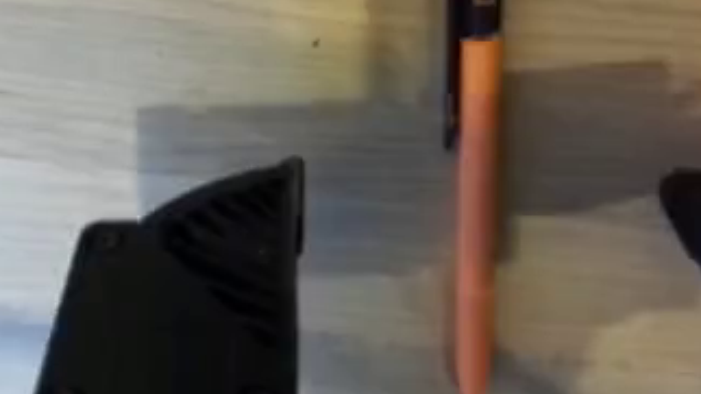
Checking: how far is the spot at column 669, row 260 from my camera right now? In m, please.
0.240 meters

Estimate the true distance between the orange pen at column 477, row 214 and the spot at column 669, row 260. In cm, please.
6.2 centimeters

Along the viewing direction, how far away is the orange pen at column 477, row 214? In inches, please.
8.7 inches

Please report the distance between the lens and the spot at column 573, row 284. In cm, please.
24.0 centimeters

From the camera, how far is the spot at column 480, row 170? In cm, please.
21.6 centimeters

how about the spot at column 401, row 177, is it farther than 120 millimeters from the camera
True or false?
True

